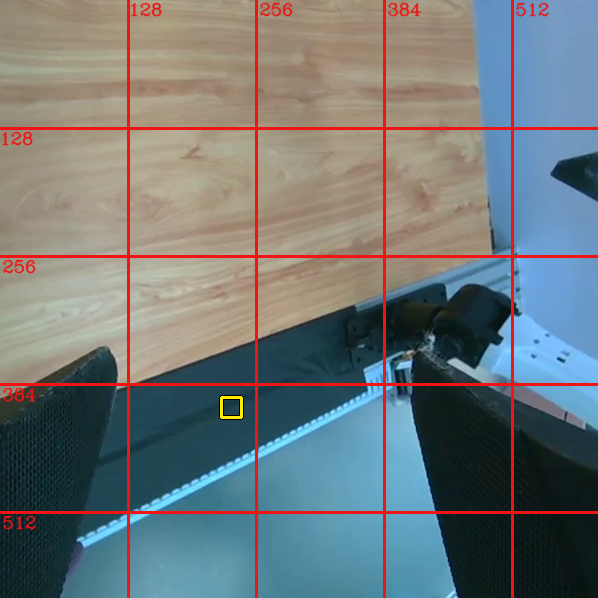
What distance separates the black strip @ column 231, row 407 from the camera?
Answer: 55.1 cm.
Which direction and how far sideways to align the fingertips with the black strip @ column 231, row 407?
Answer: 3.5 cm to the left.
